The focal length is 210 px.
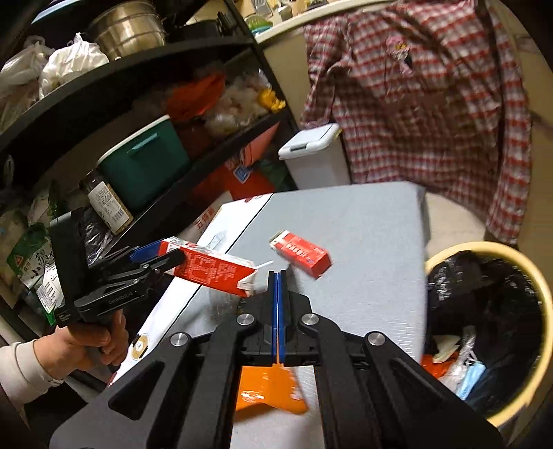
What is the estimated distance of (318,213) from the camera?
1.334 ft

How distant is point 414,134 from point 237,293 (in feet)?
2.606

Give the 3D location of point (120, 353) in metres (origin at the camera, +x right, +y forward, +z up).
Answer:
(-0.195, 0.175, -0.158)

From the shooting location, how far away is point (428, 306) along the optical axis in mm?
188

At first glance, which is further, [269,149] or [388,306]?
[269,149]

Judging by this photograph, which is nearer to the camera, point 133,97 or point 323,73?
point 133,97

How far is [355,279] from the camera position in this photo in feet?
0.857

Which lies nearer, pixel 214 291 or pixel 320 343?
pixel 320 343

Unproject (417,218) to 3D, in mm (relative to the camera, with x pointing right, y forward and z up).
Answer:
(225, 285, 13)

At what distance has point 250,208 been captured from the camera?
21.02 inches

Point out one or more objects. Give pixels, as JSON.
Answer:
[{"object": "yellow bin", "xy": [539, 276]}]

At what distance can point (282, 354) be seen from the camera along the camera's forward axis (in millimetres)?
68

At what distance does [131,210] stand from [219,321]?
327 millimetres

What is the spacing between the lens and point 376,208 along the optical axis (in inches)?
13.65

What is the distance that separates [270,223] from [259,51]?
2.494 feet

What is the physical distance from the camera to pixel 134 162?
384mm

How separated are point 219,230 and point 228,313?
0.249 m

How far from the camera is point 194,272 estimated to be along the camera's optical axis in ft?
0.761
